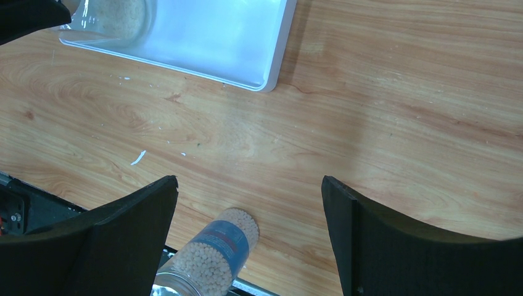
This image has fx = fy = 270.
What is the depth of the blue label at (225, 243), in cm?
27.0
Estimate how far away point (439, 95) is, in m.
0.248
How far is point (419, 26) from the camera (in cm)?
24.4
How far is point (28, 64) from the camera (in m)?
0.394
